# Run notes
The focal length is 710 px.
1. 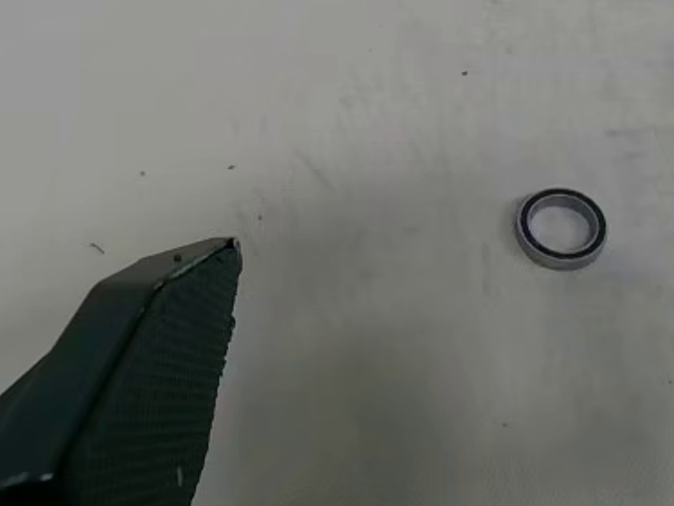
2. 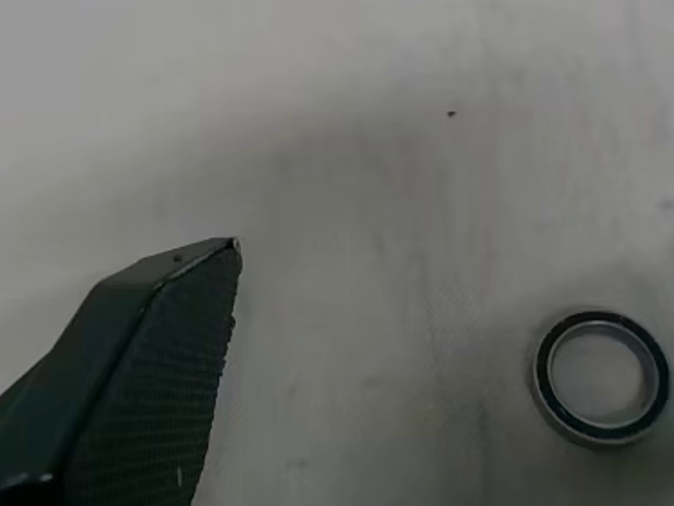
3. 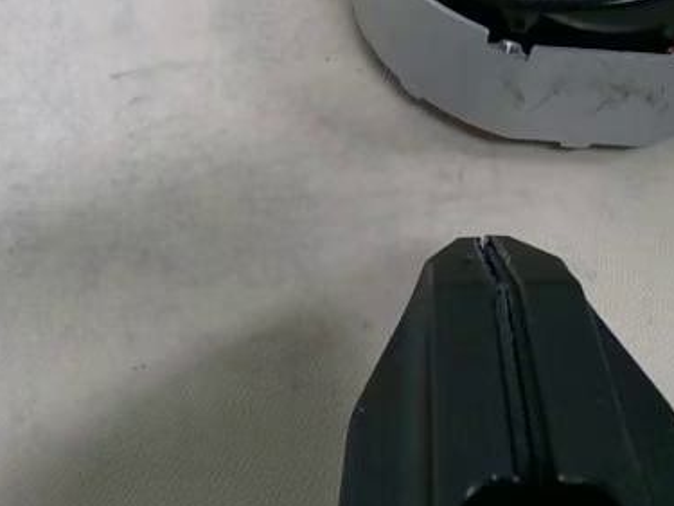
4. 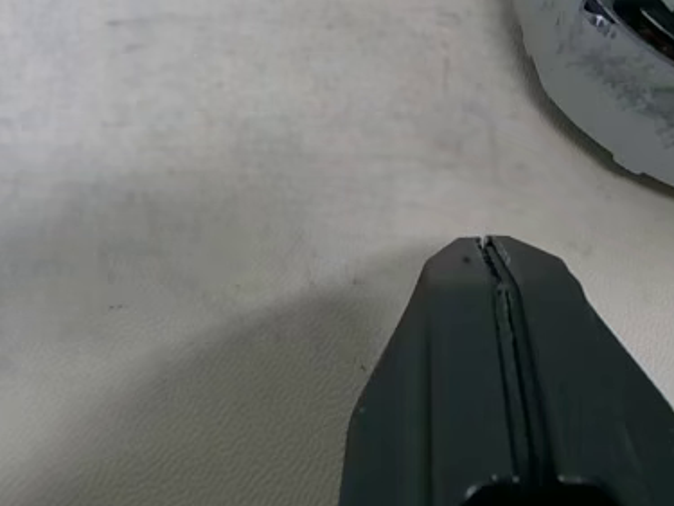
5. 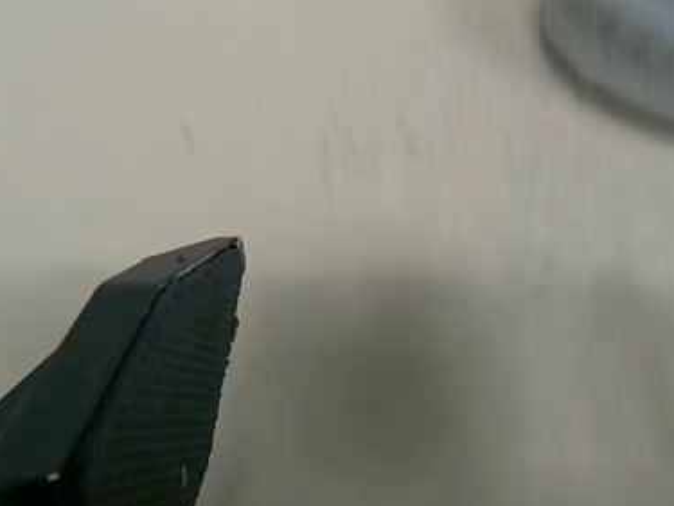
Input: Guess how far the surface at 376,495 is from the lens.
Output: The surface at 376,495 sits about 108 mm away.
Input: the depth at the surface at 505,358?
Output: It's 126 mm away.
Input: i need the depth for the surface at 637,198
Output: I'd estimate 146 mm.
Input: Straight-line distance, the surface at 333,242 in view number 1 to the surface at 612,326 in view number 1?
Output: Best guess: 61 mm.
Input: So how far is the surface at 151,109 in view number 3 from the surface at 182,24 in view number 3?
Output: That's roughly 25 mm.
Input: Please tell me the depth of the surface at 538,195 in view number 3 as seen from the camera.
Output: The camera is 131 mm from the surface at 538,195 in view number 3.
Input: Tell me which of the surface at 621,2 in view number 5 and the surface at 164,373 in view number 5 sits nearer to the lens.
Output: The nearer one is the surface at 164,373 in view number 5.
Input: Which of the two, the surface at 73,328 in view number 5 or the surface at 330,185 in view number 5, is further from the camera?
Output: The surface at 330,185 in view number 5 is further away.
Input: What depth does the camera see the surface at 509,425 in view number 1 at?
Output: Looks like 132 mm.
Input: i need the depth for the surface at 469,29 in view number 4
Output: Somewhere near 148 mm.
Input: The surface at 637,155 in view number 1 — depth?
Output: 162 mm from the camera.
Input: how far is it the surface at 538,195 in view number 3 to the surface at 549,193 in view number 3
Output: Straight line: 2 mm.
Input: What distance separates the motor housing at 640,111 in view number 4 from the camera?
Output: 116 mm, roughly.
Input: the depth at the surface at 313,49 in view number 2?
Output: Maybe 138 mm.
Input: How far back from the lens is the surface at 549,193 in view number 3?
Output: Close to 131 mm.
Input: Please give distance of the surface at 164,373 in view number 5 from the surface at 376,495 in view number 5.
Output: That's roughly 46 mm.
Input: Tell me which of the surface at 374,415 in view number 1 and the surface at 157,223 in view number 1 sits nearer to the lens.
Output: Closer: the surface at 374,415 in view number 1
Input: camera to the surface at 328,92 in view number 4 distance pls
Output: The depth is 137 mm.
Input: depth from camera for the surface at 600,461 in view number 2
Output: Approximately 96 mm.
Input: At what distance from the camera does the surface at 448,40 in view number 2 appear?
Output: Maybe 136 mm.
